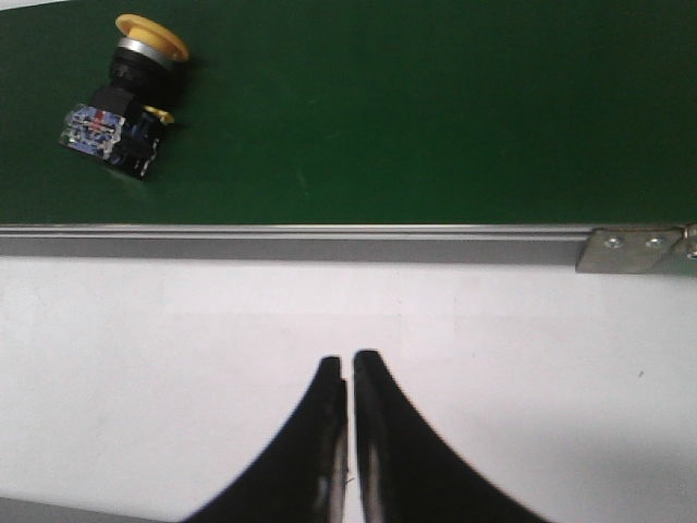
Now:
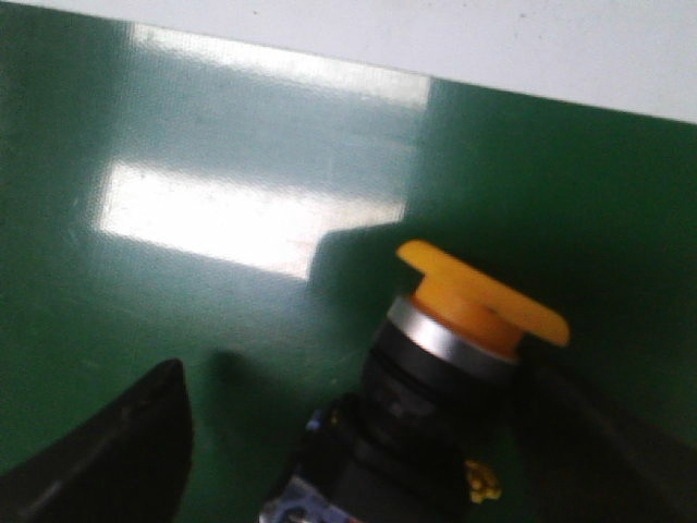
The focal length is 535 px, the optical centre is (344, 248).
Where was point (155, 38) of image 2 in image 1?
out of view
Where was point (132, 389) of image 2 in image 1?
on the gripper
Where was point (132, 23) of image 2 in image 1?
out of view
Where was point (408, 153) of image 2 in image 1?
out of view
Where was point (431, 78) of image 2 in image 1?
out of view
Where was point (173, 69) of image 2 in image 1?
out of view
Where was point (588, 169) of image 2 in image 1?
out of view
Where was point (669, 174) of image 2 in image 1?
out of view
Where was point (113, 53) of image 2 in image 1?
out of view
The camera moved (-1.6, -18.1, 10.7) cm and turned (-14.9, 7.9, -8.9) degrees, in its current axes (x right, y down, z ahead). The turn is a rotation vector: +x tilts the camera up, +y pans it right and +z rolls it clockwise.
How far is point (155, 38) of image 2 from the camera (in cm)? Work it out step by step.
Match in image 1: out of view, so can't triangulate
Depth by eye ≈ 14.8 cm
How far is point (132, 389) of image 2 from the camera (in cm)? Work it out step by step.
Match in image 1: it moves with the camera, so can't triangulate
Depth by eye ≈ 9.9 cm
